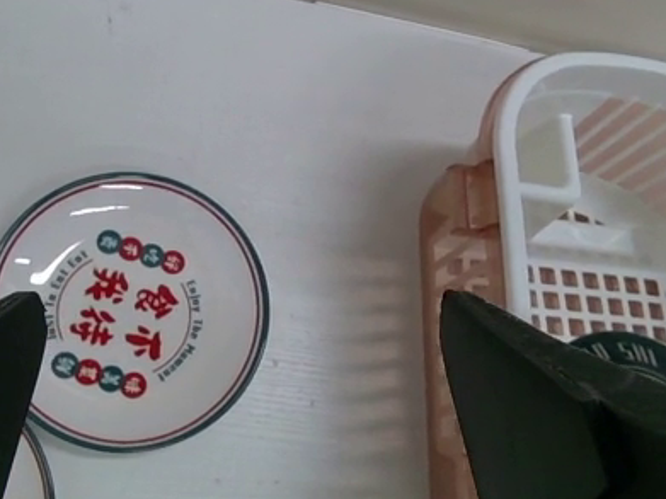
**Question:** Distance of pixel [220, 314] from the lens (metres)? Leave out the unit.
**Answer:** 0.494

**Question:** What's the z-distance of pixel [396, 96] from the camera (metres)? Leave out the unit.
**Answer:** 0.609

**Question:** Say the depth of pixel [433, 0]. Give it in metres. Leave out the unit.
**Answer:** 0.628

